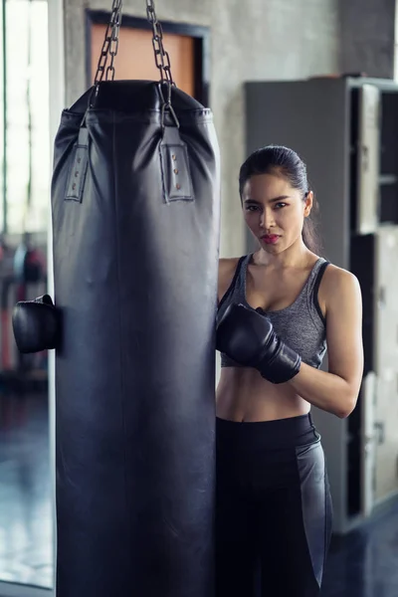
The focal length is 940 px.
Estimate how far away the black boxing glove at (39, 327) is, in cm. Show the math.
Edges: (39, 297), (39, 352)
Physical size ~ 12.1 cm
Size in the image = 352 - 297 = 55 px
Distance from the camera = focal length * physical size / size in the image = 940 * 12.1 / 55 = 206.8 cm
